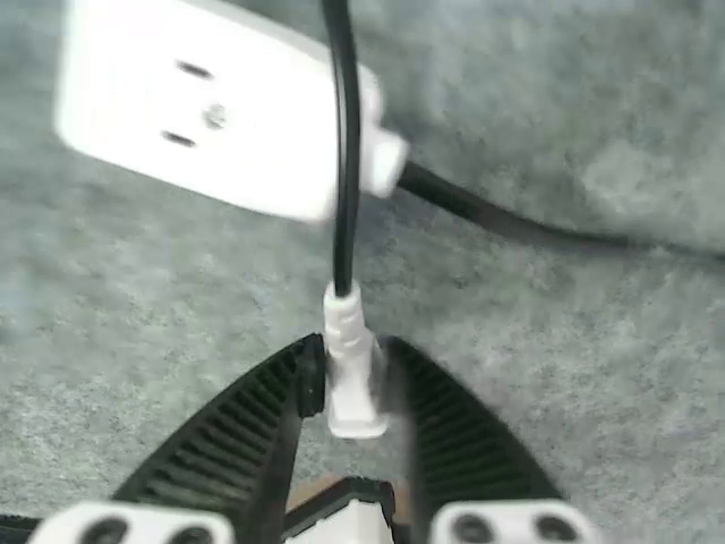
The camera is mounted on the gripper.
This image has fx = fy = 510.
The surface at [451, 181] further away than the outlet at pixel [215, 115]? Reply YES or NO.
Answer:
YES
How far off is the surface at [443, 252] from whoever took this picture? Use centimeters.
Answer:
approx. 12.0 cm
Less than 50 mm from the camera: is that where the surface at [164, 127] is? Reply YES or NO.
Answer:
NO
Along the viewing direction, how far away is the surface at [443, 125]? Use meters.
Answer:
approx. 0.105 m
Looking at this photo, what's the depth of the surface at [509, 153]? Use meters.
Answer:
approx. 0.108 m
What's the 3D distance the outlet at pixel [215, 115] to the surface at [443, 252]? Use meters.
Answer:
approx. 0.060 m
